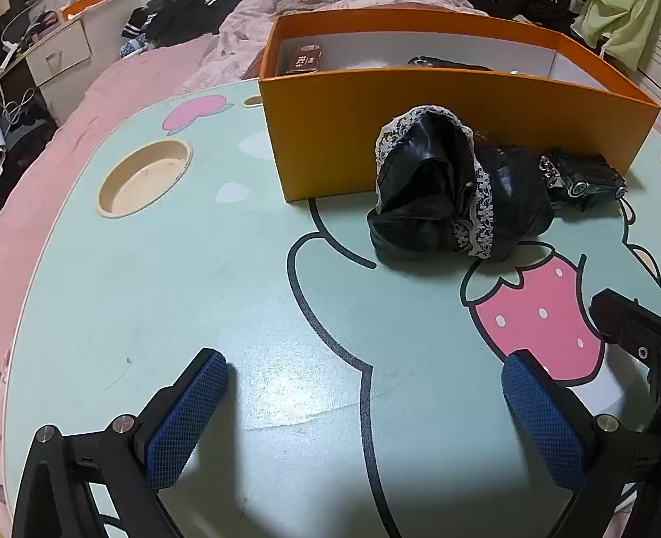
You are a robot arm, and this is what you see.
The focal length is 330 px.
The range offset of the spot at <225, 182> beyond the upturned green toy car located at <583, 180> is 5.2 centimetres.
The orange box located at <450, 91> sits 11.0 centimetres from the camera.
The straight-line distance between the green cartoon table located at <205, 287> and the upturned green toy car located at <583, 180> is 18.8 centimetres.
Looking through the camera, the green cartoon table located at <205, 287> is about 13.7 centimetres away.
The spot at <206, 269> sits 14.2 centimetres from the camera.
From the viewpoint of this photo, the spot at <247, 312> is 12.8 centimetres away.
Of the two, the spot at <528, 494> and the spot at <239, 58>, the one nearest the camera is the spot at <528, 494>.
